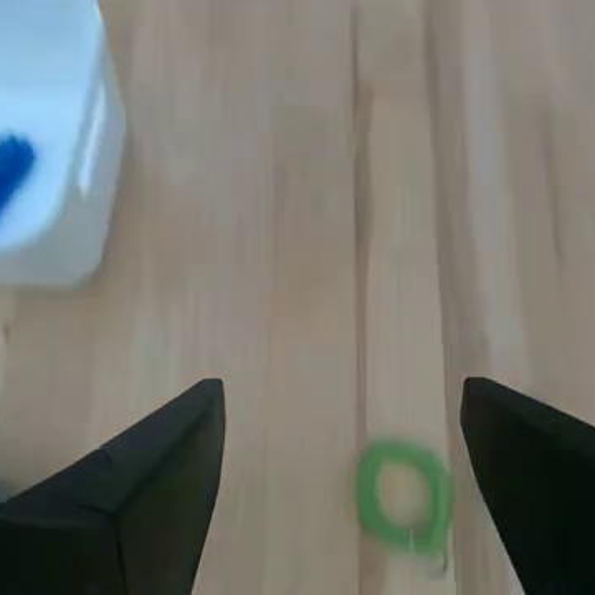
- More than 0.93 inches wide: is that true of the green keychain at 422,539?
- yep
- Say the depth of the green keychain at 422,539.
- I'd estimate 25.0 centimeters.
